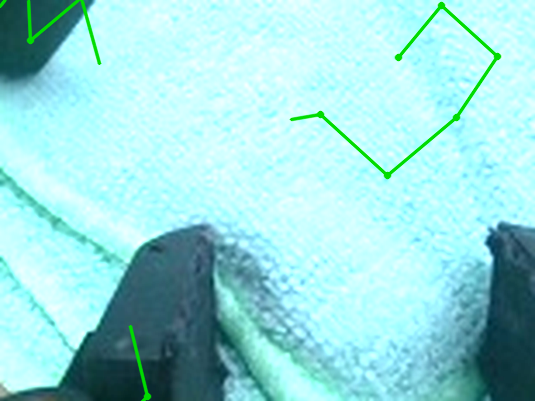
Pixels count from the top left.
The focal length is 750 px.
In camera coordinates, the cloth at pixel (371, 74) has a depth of 11 cm.
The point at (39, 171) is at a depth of 11 cm.
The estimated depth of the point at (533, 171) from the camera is 10 cm.
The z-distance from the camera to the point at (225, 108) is 11 cm.
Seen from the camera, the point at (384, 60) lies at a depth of 12 cm.
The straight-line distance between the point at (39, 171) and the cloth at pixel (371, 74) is 5 cm.
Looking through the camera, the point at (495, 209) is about 10 cm away.
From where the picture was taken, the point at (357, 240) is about 10 cm away.
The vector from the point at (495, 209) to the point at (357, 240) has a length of 2 cm.
